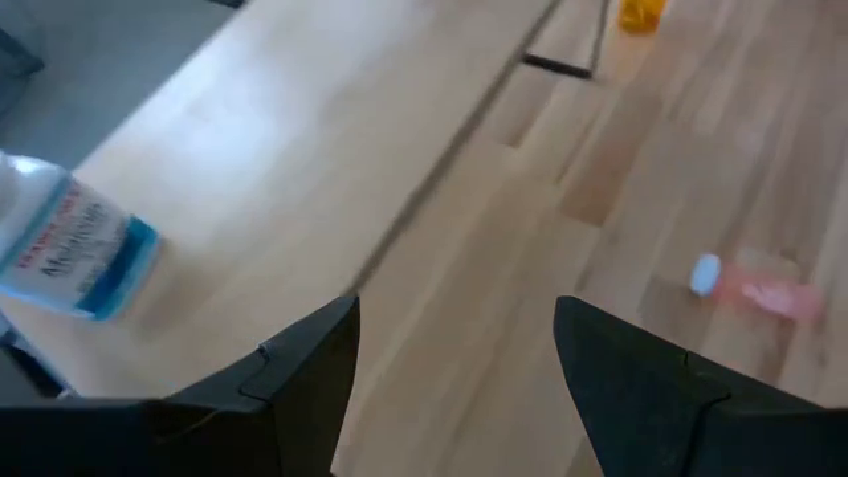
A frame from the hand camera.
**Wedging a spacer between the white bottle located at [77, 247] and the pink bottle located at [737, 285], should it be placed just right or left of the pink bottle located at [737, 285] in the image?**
left

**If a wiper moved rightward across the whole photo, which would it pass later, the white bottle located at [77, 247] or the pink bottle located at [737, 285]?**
the pink bottle

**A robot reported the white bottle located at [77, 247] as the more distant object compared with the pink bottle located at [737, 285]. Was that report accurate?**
no

